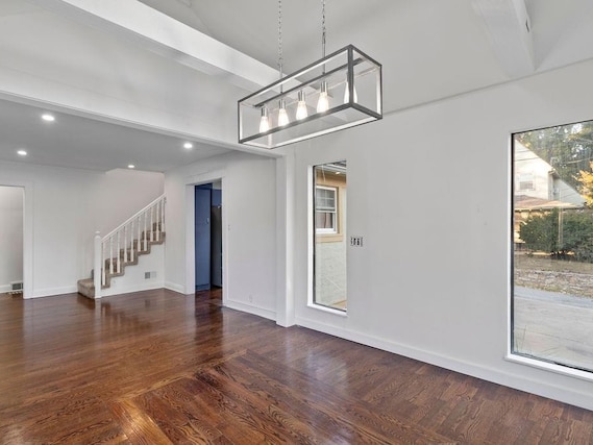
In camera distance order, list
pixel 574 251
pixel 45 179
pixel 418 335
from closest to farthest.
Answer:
pixel 574 251
pixel 418 335
pixel 45 179

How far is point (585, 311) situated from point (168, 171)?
7004mm

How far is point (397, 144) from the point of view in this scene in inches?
140

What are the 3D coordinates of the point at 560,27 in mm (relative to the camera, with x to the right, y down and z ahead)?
(1942, -1439, 2481)

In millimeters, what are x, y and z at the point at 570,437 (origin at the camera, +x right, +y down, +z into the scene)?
(1836, 1441, 2259)

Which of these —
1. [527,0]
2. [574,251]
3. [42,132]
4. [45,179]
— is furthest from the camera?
[45,179]

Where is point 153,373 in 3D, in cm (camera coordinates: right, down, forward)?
(-138, 146, 308)

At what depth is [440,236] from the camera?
3.28 m

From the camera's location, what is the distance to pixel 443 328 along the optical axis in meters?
3.27

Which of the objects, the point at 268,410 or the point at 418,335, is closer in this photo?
the point at 268,410

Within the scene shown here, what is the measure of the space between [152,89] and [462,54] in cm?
289

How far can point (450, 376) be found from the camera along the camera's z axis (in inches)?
122

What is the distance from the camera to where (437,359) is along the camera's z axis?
3.30 m

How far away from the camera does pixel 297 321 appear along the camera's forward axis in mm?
4582

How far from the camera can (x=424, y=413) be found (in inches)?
98.9

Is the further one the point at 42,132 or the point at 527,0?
the point at 42,132

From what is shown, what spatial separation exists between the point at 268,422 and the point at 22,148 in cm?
554

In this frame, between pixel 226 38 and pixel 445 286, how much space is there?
357 centimetres

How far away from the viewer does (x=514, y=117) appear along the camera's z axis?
2887 millimetres

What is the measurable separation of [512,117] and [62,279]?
26.2ft

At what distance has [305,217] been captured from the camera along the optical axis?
177 inches

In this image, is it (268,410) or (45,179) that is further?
(45,179)

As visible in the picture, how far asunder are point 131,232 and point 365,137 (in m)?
5.61
